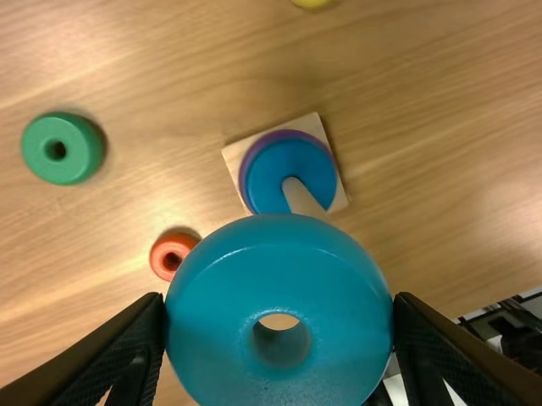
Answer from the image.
- I want to know how far the spot at pixel 396,247 is from the camera.
- About 12.5 in.
- Guess how far the spot at pixel 506,255 is from the lens.
- About 13.0 in.
- How far is it from the spot at pixel 506,255 over to the spot at pixel 350,52?
- About 10.0 in.
